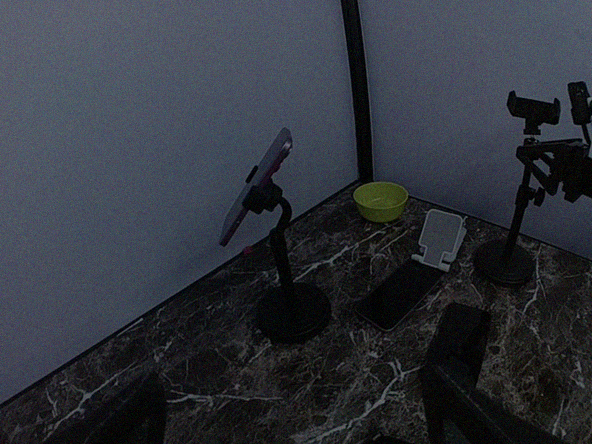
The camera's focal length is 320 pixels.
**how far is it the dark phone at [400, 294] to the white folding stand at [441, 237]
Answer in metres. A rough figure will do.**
0.13 m

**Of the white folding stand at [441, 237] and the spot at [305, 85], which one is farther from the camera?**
the spot at [305, 85]

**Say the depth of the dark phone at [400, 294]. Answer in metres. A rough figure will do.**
0.45 m

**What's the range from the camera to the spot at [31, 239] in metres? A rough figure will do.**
0.37 m

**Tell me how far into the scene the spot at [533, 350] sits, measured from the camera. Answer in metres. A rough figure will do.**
0.32 m

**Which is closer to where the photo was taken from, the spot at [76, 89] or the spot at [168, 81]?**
the spot at [76, 89]

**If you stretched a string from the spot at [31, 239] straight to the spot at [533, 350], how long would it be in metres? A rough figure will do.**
0.73 m

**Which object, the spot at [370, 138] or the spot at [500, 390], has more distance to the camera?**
the spot at [370, 138]

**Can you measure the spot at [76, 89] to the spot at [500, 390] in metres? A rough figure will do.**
0.69 m

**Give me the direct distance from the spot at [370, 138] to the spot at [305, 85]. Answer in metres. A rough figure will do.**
0.25 m

